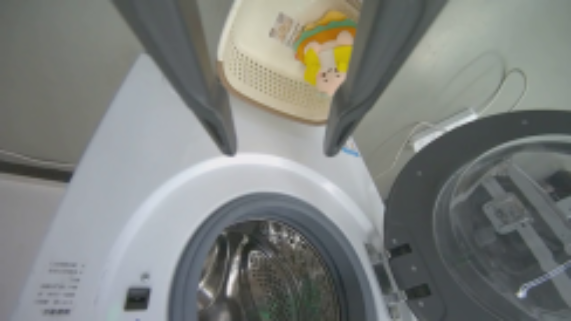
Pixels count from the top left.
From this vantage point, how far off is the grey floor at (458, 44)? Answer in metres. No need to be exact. 0.59
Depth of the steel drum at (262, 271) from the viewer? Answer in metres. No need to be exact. 0.69
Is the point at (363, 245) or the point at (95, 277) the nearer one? point at (95, 277)
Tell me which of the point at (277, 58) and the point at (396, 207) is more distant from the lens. point at (277, 58)
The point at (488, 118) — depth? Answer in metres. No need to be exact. 0.43
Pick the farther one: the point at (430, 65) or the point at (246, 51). point at (430, 65)
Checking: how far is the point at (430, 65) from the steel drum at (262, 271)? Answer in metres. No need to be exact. 0.81
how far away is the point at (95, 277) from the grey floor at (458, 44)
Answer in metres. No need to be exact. 0.89
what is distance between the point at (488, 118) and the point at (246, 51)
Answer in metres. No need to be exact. 0.54
